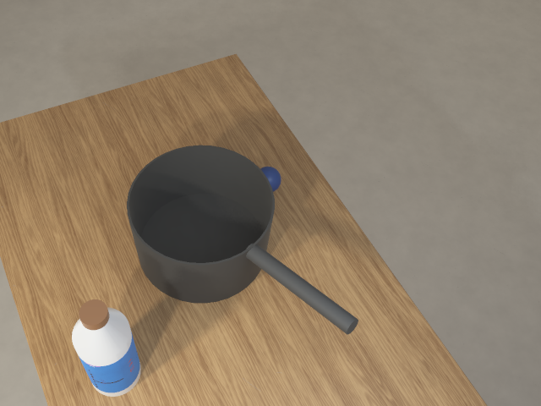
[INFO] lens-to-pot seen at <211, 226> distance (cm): 92
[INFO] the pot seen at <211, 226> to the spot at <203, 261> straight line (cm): 6
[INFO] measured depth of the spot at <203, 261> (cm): 89
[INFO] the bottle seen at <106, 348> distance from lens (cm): 66
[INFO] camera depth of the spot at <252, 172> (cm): 87
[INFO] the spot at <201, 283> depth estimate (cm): 80
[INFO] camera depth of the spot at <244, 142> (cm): 103
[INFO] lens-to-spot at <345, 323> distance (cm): 69
